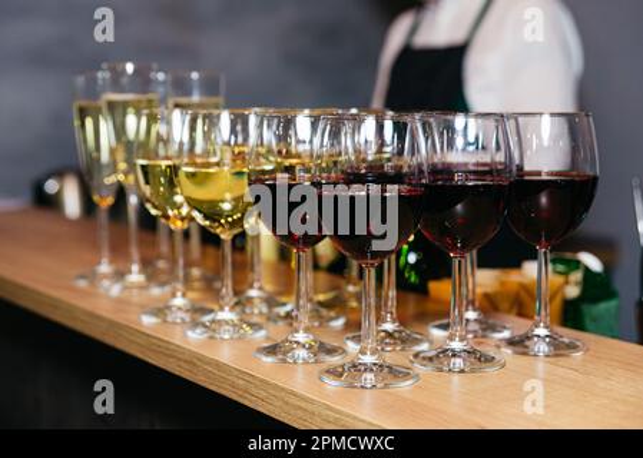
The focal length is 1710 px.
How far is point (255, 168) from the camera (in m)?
1.274
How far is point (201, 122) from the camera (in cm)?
136.0
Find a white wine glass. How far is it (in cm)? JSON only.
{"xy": [218, 201], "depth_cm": 136.0}
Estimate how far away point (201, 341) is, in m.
1.348
